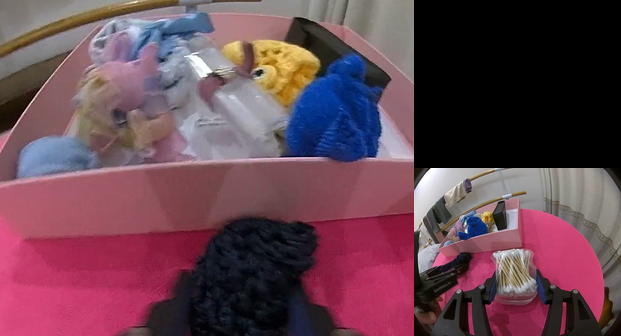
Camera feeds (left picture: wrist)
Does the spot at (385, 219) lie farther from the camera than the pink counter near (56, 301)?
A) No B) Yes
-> B
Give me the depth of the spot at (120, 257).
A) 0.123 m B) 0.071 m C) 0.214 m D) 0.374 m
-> A
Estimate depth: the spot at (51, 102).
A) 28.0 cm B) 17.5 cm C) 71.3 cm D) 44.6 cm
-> B
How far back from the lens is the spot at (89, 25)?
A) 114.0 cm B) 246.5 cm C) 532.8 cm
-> A
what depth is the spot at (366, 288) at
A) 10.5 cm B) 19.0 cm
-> A
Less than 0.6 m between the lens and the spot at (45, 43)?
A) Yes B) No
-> B
